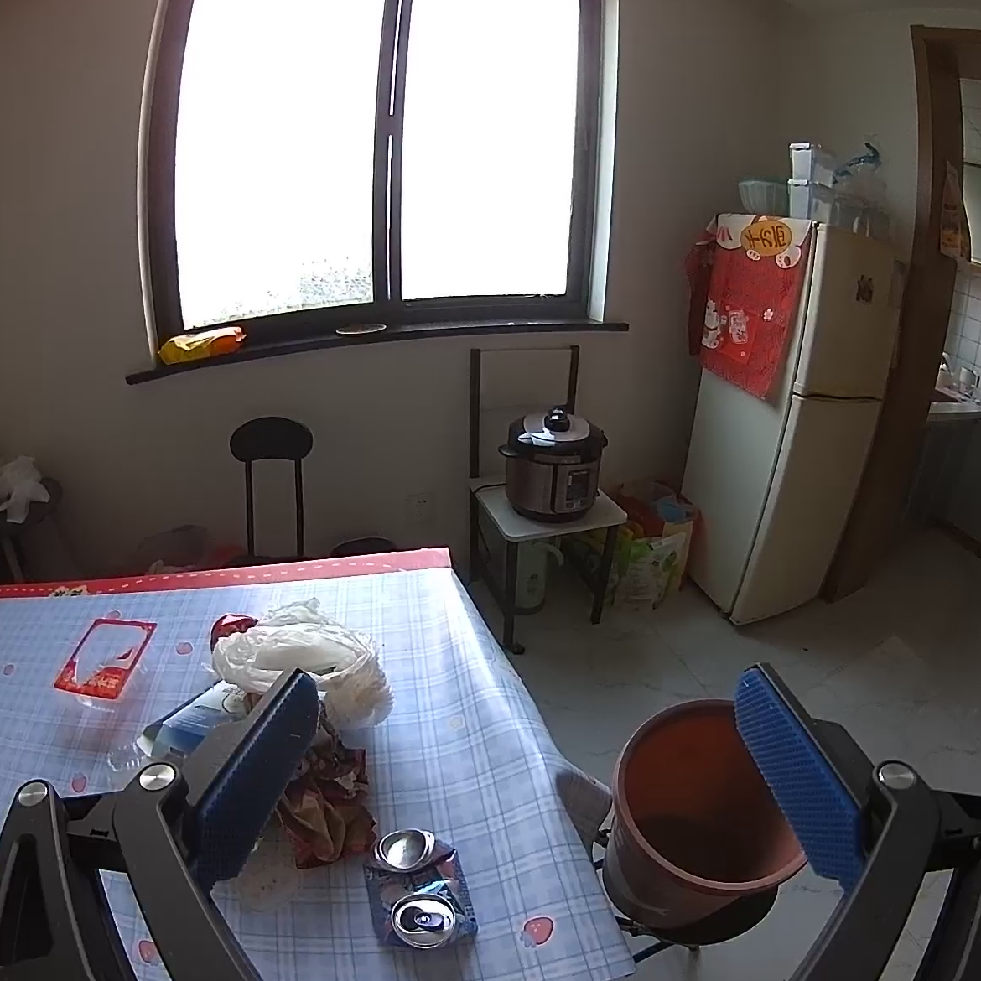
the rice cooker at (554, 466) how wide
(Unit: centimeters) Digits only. 27.3
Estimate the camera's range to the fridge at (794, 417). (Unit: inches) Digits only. 52.1
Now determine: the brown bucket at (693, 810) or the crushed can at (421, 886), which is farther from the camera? brown bucket
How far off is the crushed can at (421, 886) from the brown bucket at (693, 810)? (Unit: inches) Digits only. 16.7
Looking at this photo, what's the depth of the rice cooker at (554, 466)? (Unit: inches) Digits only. 53.9
